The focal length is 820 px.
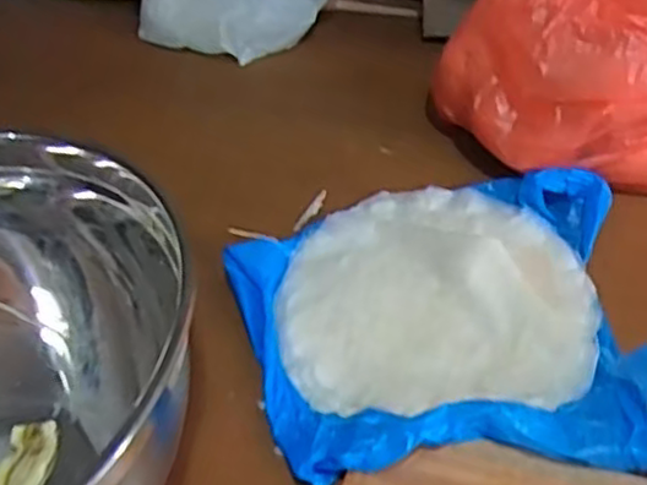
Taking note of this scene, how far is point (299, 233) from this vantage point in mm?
625

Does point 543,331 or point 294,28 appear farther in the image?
point 294,28

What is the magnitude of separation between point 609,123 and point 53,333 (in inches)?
15.04

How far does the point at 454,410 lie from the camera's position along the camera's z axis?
44.7 cm

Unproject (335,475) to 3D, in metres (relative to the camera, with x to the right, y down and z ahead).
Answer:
(0.007, 0.129, 0.467)

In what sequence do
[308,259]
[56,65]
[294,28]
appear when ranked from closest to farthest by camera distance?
[308,259]
[294,28]
[56,65]

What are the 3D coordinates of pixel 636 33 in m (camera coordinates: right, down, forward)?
(0.203, -0.135, 0.519)

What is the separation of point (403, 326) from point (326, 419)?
0.084 meters

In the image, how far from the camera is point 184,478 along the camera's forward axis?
49.6 cm

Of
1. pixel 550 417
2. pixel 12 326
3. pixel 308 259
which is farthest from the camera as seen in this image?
pixel 308 259

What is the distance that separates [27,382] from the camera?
52.3 cm

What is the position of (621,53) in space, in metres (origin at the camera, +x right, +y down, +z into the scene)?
(0.195, -0.123, 0.522)

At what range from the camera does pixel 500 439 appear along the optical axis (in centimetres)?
43.9

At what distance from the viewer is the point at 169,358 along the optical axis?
1.161ft

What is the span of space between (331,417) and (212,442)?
0.246 feet

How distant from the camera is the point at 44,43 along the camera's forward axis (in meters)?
1.018

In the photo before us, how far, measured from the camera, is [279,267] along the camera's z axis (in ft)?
1.960

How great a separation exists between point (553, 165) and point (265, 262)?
0.733ft

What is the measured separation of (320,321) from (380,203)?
13.1cm

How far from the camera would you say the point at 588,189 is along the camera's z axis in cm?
60.1

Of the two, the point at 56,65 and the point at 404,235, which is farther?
the point at 56,65

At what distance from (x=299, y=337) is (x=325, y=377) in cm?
3.7

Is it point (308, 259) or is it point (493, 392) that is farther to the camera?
point (308, 259)
